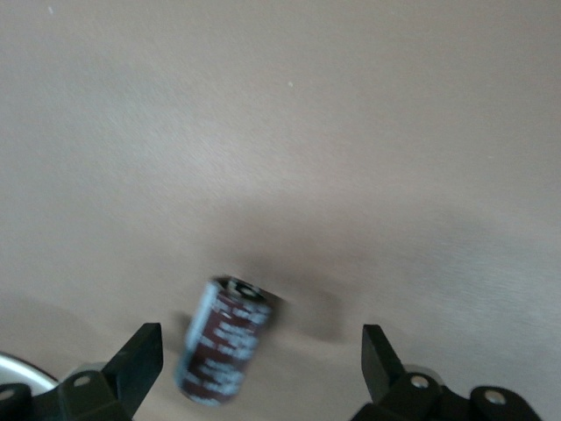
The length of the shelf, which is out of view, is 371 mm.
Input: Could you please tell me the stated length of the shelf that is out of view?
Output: 371 mm
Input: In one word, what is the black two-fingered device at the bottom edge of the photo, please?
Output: Gripper
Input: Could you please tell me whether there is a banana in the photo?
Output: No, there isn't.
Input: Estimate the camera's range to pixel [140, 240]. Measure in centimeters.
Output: about 16.4 centimetres
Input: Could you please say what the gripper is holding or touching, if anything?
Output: Nothing; its jaws are open.
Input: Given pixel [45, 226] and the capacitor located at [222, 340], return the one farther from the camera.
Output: pixel [45, 226]
